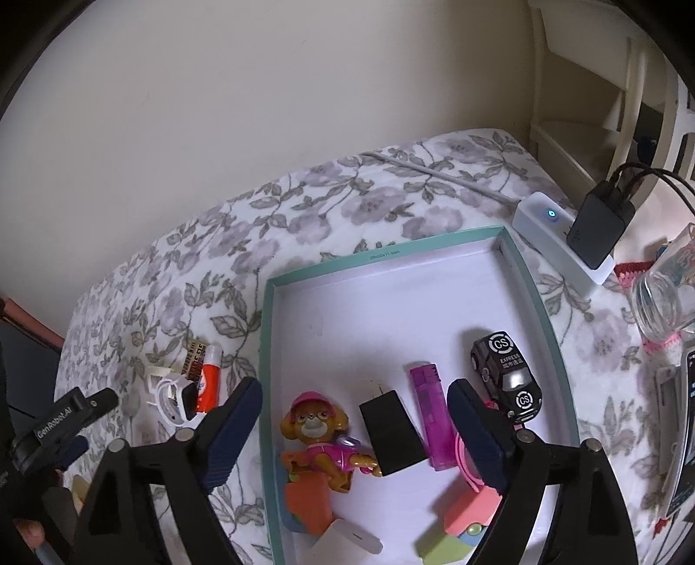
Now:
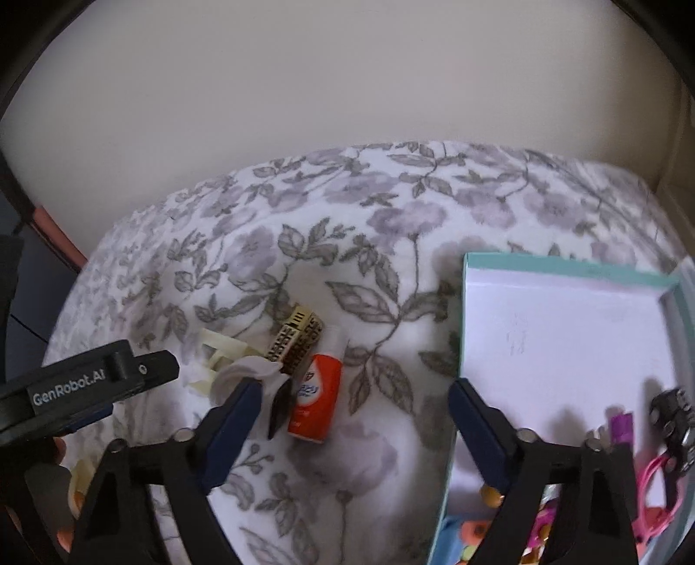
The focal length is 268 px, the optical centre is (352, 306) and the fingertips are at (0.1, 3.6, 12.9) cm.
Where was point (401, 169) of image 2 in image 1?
[256, 214]
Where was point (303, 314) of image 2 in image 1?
[194, 343]
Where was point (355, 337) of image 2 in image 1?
[226, 350]
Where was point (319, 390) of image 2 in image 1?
[205, 384]
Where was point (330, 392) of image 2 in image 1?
[212, 385]
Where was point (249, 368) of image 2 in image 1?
[168, 380]
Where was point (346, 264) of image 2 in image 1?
[218, 303]
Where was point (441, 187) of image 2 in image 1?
[279, 222]
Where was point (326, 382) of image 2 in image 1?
[208, 379]
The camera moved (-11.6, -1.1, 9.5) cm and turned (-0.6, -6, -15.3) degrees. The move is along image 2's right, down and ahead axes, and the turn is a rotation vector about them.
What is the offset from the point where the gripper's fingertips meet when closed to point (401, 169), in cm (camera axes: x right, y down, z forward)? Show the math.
In image 1: (256, 214)
Lens distortion: too large to triangulate
Depth ≈ 26.5 cm
Right of the camera ≈ 5.4 cm
Down from the camera ≈ -15.1 cm
Offset = (right, down, depth) - fingertips = (5.4, -15.1, 26.5) - (0.1, 3.6, 12.9) = (5.3, -18.7, 13.6) cm
Is that point where the fingertips would close? no
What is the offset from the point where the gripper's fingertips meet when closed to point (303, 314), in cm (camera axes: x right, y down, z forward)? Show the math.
In image 1: (194, 343)
Lens distortion: too large to triangulate
Depth ≈ 17.5 cm
Right of the camera = (x - centre x) · depth / focal length = (303 - 352) · 17.5 / 268 = -3.2 cm
Down from the camera = (y - centre y) · depth / focal length = (314 - 306) · 17.5 / 268 = 0.5 cm
Offset = (right, down, depth) - fingertips = (-3.2, 0.5, 17.5) - (0.1, 3.6, 12.9) = (-3.3, -3.1, 4.6) cm
Is that point where the fingertips would close? no
